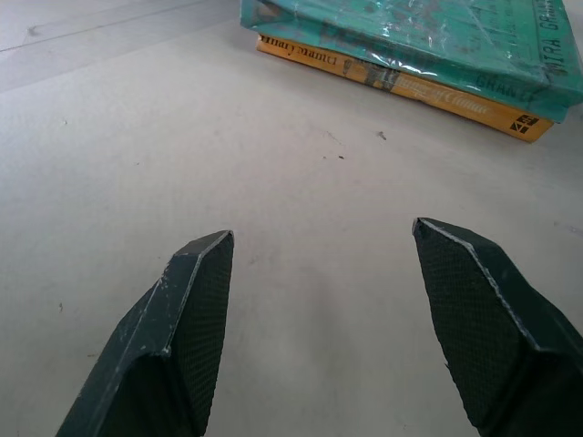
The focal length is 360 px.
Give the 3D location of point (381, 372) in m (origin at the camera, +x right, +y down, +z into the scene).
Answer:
(0.034, 0.059, 0.137)

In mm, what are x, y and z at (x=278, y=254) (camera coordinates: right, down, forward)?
(-6, 16, 165)

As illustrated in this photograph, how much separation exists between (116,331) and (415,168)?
0.664 feet

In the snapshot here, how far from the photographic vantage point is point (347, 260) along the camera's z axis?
16.9 cm

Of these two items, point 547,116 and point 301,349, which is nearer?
point 301,349

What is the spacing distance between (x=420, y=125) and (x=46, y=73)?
0.810 feet

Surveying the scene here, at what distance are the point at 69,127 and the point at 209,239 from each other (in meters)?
0.150

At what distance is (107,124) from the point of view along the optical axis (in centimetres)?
19.8

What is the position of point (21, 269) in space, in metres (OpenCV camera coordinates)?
(-0.105, 0.020, 0.139)

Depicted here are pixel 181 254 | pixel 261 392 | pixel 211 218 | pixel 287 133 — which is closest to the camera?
pixel 181 254

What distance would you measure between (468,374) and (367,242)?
108mm

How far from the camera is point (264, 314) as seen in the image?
0.145 m

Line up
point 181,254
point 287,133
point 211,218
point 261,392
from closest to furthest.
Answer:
point 181,254
point 261,392
point 211,218
point 287,133

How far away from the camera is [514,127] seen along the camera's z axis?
0.262 m

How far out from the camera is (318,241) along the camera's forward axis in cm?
17.4

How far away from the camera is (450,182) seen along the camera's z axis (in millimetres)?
225

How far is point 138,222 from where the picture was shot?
162 mm

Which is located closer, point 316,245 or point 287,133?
point 316,245

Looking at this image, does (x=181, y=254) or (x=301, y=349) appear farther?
(x=301, y=349)

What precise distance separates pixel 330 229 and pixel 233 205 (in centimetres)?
4.9

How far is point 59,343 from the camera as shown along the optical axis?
12.5cm

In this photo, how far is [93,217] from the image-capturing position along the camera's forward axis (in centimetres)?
15.9

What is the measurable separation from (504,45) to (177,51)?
231mm
